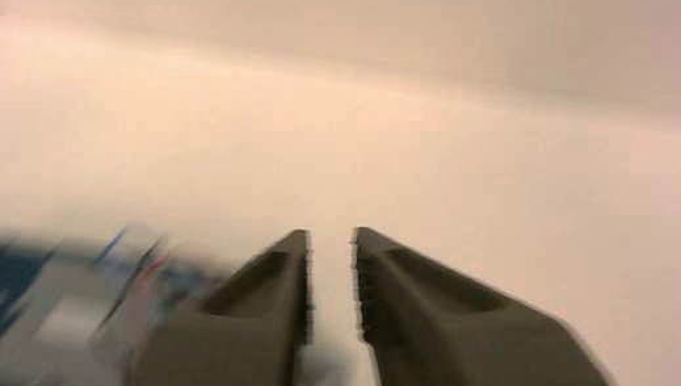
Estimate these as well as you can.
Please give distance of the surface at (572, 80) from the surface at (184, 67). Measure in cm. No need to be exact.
46 cm
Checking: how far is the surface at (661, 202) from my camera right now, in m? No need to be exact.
0.53 m
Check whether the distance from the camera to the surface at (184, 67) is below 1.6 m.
Yes
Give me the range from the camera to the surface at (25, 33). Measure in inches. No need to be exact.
31 in
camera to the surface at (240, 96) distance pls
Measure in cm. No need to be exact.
67 cm
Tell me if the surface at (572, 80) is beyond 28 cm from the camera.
Yes
